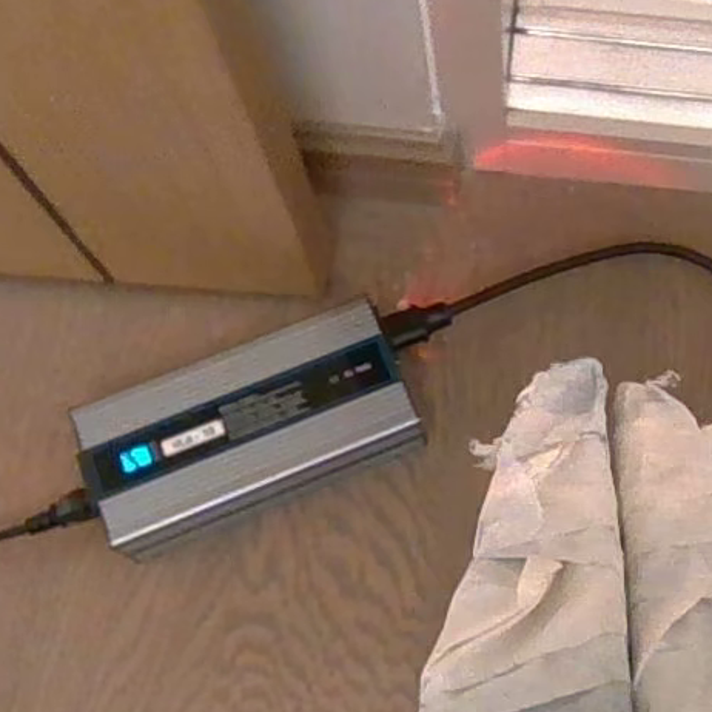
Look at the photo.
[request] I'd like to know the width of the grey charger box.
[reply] 11.2 centimeters
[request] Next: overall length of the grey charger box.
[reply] 22.6 centimeters
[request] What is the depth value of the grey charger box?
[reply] 70.8 centimeters
